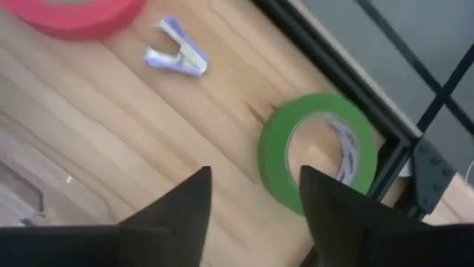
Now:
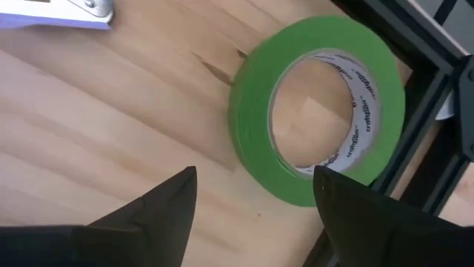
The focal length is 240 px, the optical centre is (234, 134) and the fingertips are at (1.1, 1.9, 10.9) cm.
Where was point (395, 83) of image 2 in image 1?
[371, 145]
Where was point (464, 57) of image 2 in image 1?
[416, 138]
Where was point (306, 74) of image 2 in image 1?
[313, 128]
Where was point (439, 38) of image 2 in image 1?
[398, 121]
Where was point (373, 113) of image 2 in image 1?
[355, 163]
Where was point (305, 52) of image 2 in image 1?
[314, 112]
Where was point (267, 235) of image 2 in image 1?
[272, 238]
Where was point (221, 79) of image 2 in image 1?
[258, 119]
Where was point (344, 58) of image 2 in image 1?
[339, 121]
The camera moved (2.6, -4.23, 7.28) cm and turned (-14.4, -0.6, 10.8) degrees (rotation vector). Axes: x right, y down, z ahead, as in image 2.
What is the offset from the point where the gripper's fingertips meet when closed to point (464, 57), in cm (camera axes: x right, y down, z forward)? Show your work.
In image 1: (416, 138)
Lens distortion: small
Corrected for the turn = (416, 138) rotated by (14.4, 0.6, -10.8) degrees = (420, 40)
Disparity in x = 420 - 464 = -44 px
Pixels from centre = 420 - 234 = 186 px
Depth = (focal length * move right - pixels from centre * move ahead) / disparity = (240 * 2.6 - 186 * 7.28) / (-44) = (624 - 1354.08) / (-44) = -730.08 / (-44) = 16.6 cm
Right of the camera = (x - centre x) * depth / focal length = (464 - 234) * 16.6 / 240 = 15.9 cm
Down from the camera = (y - centre y) * depth / focal length = (57 - 134) * 16.6 / 240 = -5.3 cm
Offset = (right, down, depth) - fingertips = (15.9, -5.3, 16.6) - (1.1, 1.9, 10.9) = (14.8, -7.2, 5.7) cm
If I closed now, would that point be between the fingertips? no
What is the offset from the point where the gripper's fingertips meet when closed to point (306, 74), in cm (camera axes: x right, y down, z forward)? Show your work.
In image 1: (313, 128)
Lens distortion: small
Corrected for the turn = (313, 128) rotated by (14.4, 0.6, -10.8) degrees = (311, 50)
Disparity in y = 50 - 74 = -24 px
Pixels from centre = 50 - 134 = -84 px
Depth = (focal length * move down - pixels from centre * move ahead) / disparity = (240 * (-4.23) - (-84) * 7.28) / (-24) = (-1015.2 - (-611.52)) / (-24) = -403.68 / (-24) = 16.8 cm
Right of the camera = (x - centre x) * depth / focal length = (306 - 234) * 16.8 / 240 = 5.0 cm
Down from the camera = (y - centre y) * depth / focal length = (74 - 134) * 16.8 / 240 = -4.2 cm
Offset = (right, down, depth) - fingertips = (5.0, -4.2, 16.8) - (1.1, 1.9, 10.9) = (3.9, -6.1, 5.9) cm
If I closed now, would that point be between the fingertips? no
